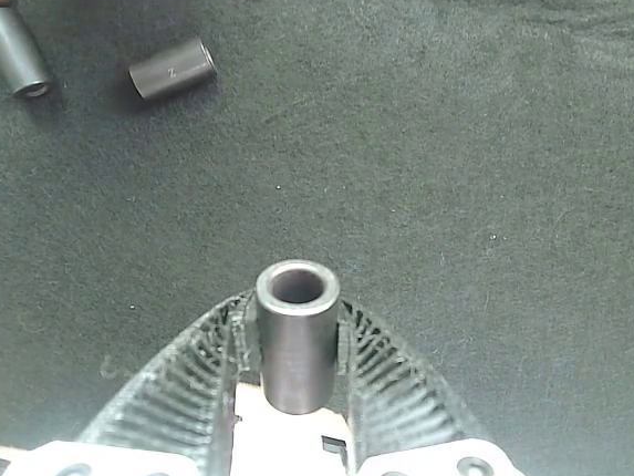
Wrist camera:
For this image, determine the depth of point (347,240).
About 24.7 centimetres.
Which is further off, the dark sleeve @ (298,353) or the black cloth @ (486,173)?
The black cloth.
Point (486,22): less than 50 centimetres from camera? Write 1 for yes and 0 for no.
1
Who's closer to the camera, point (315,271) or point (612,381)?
Point (315,271).
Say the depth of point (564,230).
About 25.3 centimetres.
